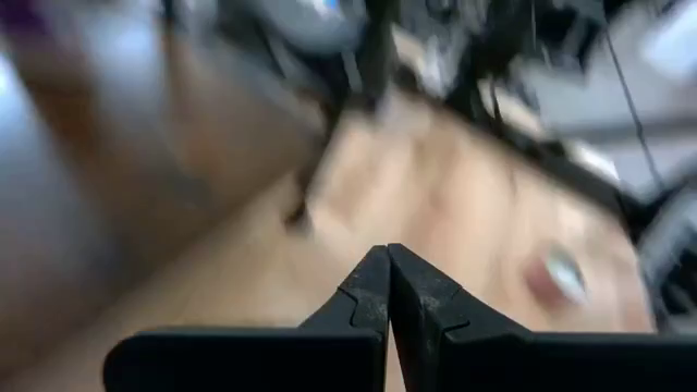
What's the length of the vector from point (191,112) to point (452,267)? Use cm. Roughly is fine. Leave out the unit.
35
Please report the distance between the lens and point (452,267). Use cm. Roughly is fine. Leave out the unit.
40
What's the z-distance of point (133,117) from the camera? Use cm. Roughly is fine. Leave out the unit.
37
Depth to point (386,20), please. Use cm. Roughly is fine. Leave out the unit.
49
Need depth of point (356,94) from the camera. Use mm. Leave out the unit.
527
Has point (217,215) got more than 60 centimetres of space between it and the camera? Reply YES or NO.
NO
